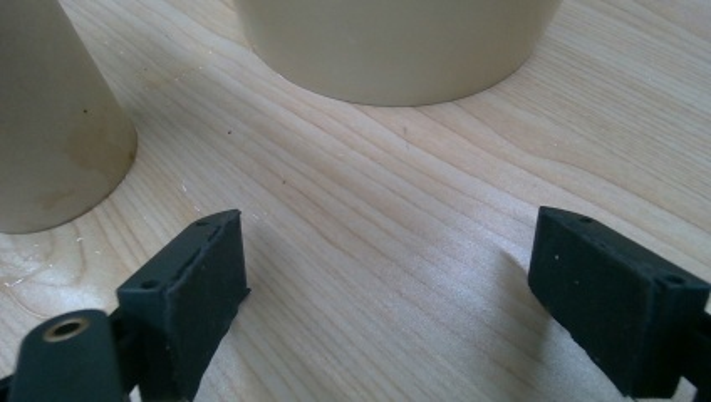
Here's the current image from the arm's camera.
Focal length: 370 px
Input: What is the distance between the cup @ 51,126 and the spot at 505,381, measured point to point? Report lengths in centimetres.
Output: Looks like 13.1 cm.
Input: What's the z-distance of the cup @ 51,126 from the camera? Report lengths in centimetres.
Output: 9.2 cm or so.
Input: Quick sanity check: the spot at 138,231 more than 5 cm out from the camera? Return a boolean.
Output: true
Input: Would the spot at 505,381 be farther from the viewpoint than the spot at 415,46? Return a boolean.
Output: false
